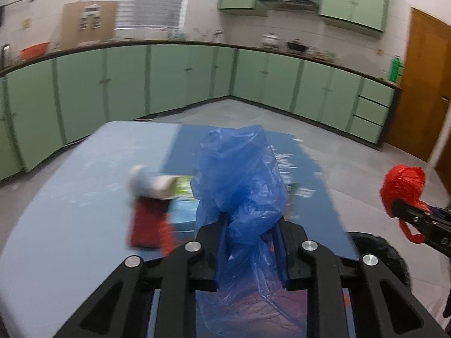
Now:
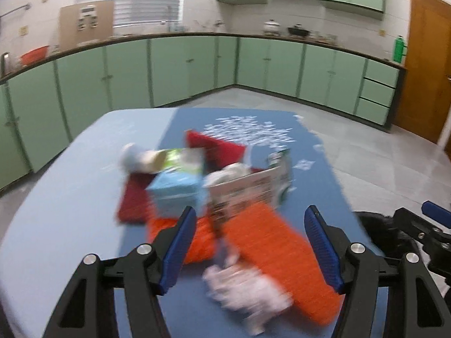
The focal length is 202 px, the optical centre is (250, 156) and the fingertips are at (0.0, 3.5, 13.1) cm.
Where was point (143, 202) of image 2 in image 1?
[155, 228]
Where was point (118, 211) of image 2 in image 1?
[128, 235]
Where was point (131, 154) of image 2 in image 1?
[141, 178]
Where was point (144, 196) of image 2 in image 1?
[155, 222]
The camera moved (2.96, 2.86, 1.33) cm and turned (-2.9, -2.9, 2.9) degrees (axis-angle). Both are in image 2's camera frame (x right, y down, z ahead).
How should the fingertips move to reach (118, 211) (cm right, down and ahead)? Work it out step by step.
Same point in image 1: (128, 235)
Lens distortion: too large to triangulate
Estimated depth ≈ 20.6 cm
Right of the camera ≈ -16.6 cm
Down from the camera ≈ 7.0 cm
Offset = (right, down, depth) - fingertips = (-16.6, 7.0, 20.6) - (0.0, 3.5, 13.1) = (-16.6, 3.5, 7.5) cm
Is that point where the fingertips would close? no
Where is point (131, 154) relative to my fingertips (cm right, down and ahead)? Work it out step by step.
Same point in image 1: (141, 178)
Lens distortion: too large to triangulate
Estimated depth ≈ 25.1 cm
Right of the camera ≈ -16.9 cm
Down from the camera ≈ -0.2 cm
Offset = (right, down, depth) - fingertips = (-16.9, -0.2, 25.1) - (0.0, 3.5, 13.1) = (-16.9, -3.7, 12.0) cm
Is that point where the fingertips would close? no
